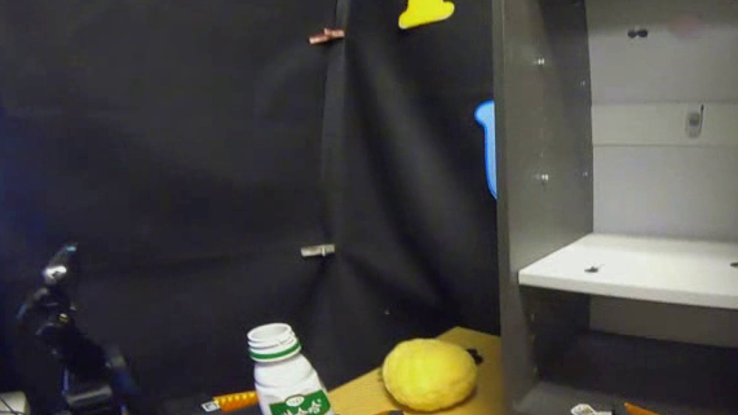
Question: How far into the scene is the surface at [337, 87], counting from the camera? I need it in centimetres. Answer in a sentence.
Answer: The distance from the camera to the surface at [337, 87] is 116 cm.

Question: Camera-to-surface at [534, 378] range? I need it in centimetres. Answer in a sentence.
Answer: The camera depth at the surface at [534, 378] is 45 cm.

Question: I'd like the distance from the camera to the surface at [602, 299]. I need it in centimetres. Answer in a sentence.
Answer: In this image, the depth of the surface at [602, 299] is roughly 57 cm.

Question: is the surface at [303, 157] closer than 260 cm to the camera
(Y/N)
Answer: Y

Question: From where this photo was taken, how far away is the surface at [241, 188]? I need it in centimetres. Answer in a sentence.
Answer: The camera depth at the surface at [241, 188] is 100 cm.

